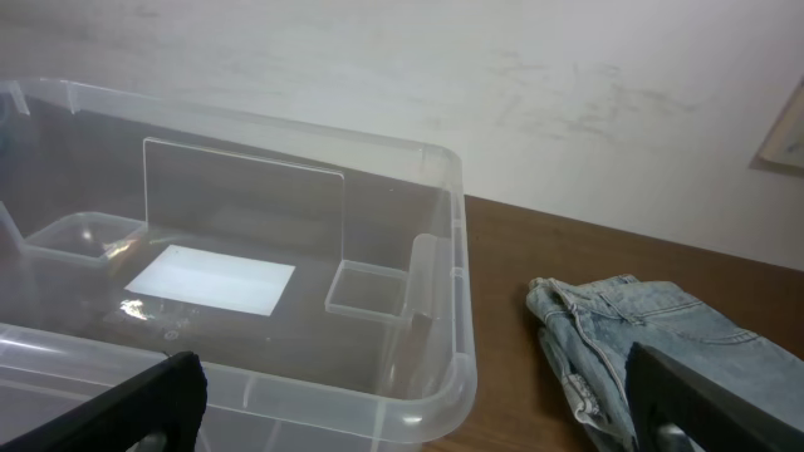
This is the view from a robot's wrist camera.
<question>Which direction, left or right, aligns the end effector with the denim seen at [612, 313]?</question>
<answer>I'd say right.</answer>
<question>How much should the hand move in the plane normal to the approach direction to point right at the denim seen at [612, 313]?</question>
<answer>Move 187 mm to the right and 149 mm down.</answer>
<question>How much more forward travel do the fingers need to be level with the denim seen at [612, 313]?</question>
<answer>Approx. 223 mm.</answer>
